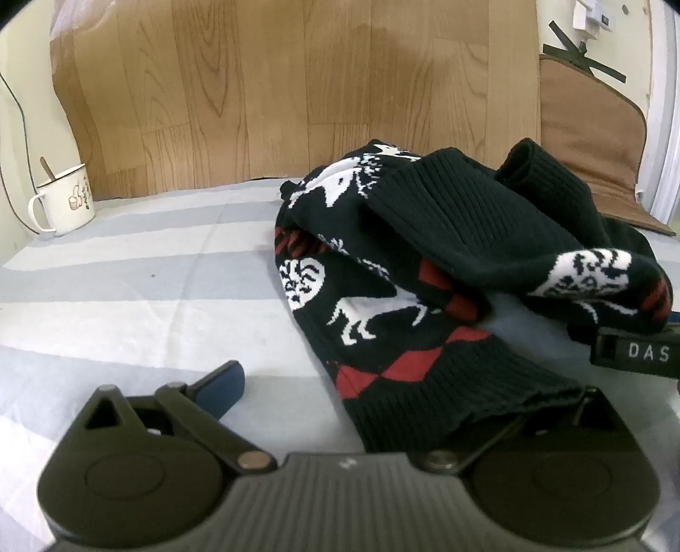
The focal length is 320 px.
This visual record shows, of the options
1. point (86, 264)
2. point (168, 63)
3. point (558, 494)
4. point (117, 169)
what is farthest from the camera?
point (117, 169)

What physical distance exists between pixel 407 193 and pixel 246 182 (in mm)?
357

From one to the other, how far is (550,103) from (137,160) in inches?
26.18

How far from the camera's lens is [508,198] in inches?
4.61

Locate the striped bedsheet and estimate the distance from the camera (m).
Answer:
[128,297], 0.210 m

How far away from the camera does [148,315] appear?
0.195m

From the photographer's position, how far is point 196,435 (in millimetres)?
67

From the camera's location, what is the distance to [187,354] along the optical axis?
17.1 cm

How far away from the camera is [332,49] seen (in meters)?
0.331

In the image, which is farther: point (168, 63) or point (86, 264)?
point (168, 63)

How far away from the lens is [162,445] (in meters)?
0.058

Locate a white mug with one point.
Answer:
[64, 200]

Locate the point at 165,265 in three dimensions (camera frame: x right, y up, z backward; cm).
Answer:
(-15.9, 2.2, -24.3)

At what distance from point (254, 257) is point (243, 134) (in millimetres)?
257

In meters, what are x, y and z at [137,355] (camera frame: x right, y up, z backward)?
(-0.134, -0.041, -0.166)

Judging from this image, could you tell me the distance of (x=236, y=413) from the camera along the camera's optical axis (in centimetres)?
14.3

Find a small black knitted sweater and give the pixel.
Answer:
[425, 263]

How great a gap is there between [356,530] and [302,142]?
17.97 inches

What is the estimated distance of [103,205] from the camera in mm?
394

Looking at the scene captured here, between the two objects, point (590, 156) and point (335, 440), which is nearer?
point (335, 440)
